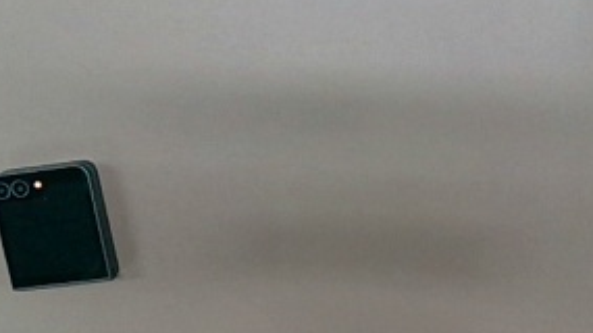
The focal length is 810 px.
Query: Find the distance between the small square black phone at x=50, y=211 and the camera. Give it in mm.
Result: roughly 541 mm
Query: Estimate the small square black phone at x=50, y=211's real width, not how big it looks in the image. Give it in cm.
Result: roughly 7.5 cm
